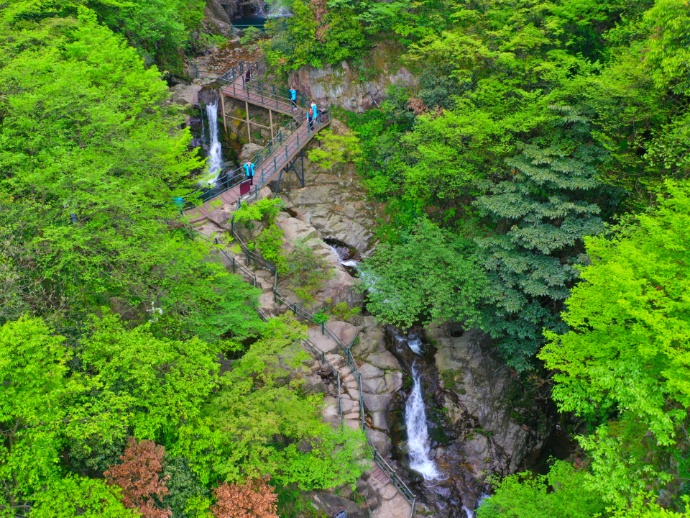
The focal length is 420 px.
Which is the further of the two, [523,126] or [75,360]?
[523,126]

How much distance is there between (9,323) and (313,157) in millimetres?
18798

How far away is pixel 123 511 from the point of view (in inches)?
373

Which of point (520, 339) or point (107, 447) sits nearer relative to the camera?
point (107, 447)

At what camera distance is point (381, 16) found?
1005 inches

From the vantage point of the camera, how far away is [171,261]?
14.3 m

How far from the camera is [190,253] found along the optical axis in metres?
14.8

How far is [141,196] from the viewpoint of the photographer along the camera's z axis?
13.7 m

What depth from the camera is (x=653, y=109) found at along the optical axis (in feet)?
49.7

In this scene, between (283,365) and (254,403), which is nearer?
(254,403)

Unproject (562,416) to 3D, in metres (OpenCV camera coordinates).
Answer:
(8.91, 6.46, 17.61)

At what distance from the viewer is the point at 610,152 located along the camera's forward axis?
1638 centimetres

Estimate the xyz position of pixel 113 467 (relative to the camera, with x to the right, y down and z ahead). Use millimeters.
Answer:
(-5676, 5104, 10042)

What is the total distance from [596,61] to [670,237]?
39.6ft

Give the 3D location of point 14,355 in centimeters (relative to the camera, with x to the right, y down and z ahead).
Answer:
(-712, 207, 873)

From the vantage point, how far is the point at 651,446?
10.2 m

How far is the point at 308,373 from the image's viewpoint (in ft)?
55.7

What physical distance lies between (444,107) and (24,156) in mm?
19393

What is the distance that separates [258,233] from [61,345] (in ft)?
39.1

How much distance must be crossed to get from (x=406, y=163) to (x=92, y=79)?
1595 cm

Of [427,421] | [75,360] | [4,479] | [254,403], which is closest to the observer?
[4,479]

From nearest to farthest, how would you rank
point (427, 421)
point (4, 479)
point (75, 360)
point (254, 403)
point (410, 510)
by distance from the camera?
point (4, 479) → point (75, 360) → point (254, 403) → point (410, 510) → point (427, 421)

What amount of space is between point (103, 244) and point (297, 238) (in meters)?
10.3
